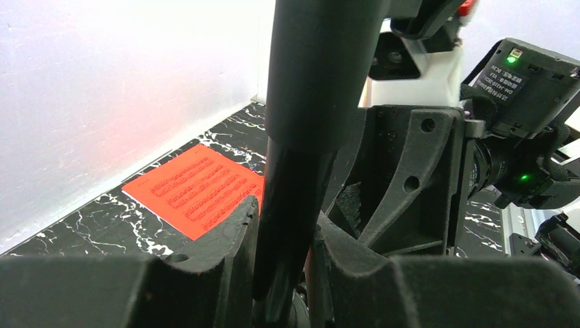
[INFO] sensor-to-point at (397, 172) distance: 163 millimetres
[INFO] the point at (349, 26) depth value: 62 millimetres
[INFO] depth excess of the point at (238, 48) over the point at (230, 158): 109 millimetres
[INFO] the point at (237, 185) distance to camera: 619 millimetres
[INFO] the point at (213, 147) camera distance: 713 millimetres
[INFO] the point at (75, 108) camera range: 479 millimetres
